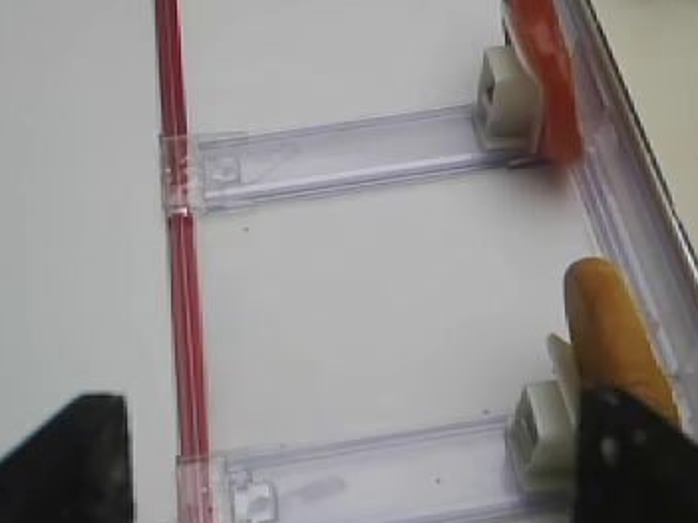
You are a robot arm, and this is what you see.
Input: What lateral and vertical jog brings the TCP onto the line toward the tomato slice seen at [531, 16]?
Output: 7.1 centimetres to the right; 1.3 centimetres up
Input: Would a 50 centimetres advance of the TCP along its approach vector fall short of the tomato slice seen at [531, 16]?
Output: No
